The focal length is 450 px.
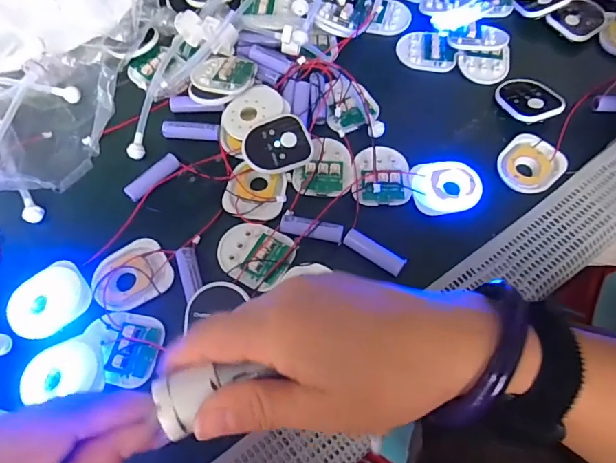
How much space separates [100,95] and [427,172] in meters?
0.29

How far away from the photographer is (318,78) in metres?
0.41

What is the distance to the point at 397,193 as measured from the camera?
375 mm

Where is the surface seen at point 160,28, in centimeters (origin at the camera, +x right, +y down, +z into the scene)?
(-14.2, -19.5, 43.9)

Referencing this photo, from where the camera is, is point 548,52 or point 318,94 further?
point 548,52

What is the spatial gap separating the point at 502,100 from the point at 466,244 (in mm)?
151

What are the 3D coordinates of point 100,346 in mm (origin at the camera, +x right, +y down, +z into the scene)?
(-148, 81, 325)

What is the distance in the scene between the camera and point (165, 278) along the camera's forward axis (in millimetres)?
348

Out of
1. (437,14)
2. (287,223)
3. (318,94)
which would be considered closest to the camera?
(287,223)

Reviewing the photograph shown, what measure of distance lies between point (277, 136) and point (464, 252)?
181mm

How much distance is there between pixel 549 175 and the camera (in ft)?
1.24

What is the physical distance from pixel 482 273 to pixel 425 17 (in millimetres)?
277

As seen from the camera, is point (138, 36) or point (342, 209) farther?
point (138, 36)

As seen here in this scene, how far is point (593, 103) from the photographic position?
41.3cm

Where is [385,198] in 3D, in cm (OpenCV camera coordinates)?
(6.4, -2.7, 37.4)

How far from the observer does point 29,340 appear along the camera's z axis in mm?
333

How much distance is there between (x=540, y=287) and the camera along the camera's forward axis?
34.3 cm

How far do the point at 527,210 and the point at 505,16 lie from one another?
9.04 inches

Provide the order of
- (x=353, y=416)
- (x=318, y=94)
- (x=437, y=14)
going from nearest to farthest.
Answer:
1. (x=353, y=416)
2. (x=318, y=94)
3. (x=437, y=14)

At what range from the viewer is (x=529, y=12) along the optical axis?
0.46 meters

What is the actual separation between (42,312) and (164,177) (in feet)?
0.45

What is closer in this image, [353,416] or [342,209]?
[353,416]

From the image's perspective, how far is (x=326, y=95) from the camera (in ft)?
1.33
